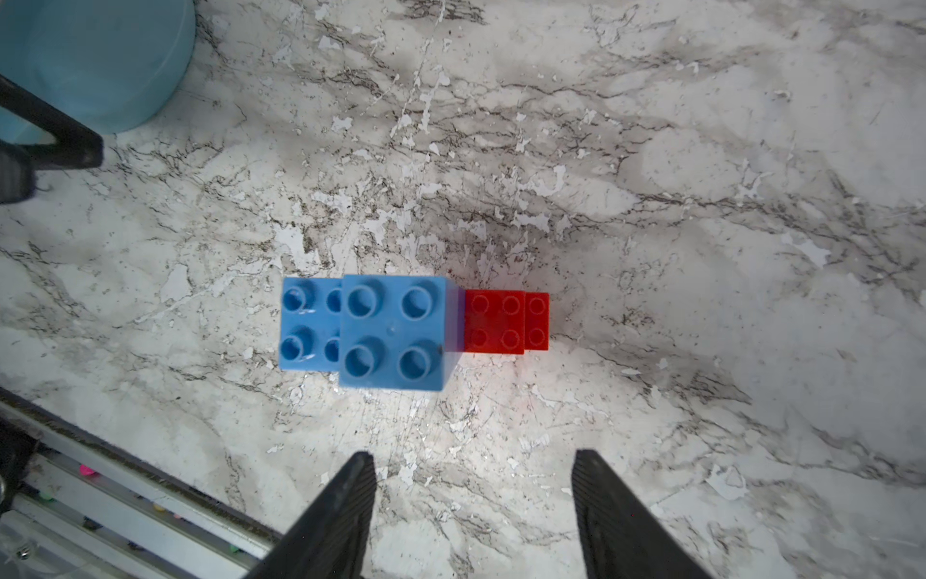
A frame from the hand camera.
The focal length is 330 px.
The small blue square lego brick located at [403, 314] lies to the gripper's left.
For the fingers to point right at the small blue square lego brick located at [403, 314], the wrist-cam view says move up.
